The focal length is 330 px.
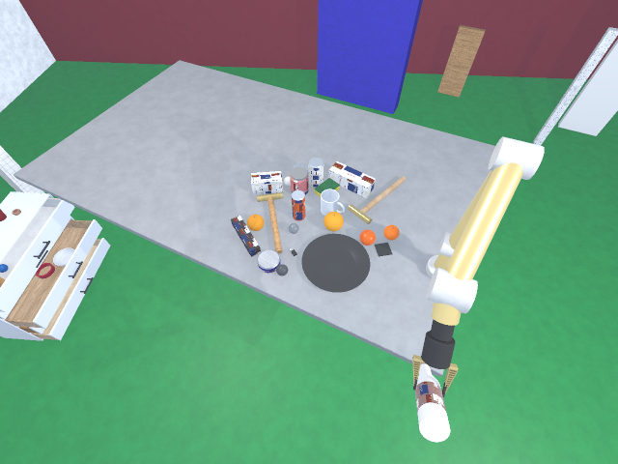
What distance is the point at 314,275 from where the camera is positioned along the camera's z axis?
1190mm

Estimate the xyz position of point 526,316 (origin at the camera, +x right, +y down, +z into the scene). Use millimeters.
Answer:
(1293, 502, 1955)

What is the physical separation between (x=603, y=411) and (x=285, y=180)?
1961 mm

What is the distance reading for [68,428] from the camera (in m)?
1.623

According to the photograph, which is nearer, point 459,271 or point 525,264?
point 459,271

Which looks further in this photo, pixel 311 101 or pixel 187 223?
pixel 311 101

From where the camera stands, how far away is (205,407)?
1676 mm

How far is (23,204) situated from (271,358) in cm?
161.6

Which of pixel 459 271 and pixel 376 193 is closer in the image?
pixel 459 271

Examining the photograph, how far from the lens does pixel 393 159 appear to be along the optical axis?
1578 mm

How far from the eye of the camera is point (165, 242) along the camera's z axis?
1.296 m

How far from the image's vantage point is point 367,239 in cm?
123.9

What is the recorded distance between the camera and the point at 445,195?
1.435 metres

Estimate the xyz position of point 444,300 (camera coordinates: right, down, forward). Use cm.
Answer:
(28.9, 14.5, 70.2)

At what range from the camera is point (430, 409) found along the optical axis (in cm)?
68.8

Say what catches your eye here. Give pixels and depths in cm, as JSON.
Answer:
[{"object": "can", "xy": [268, 261], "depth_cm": 120.0}, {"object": "jar", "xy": [299, 180], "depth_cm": 135.4}, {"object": "hammer", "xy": [273, 217], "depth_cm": 133.6}]

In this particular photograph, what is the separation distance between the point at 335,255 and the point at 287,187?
41.5 cm

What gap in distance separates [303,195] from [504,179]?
2.305 feet
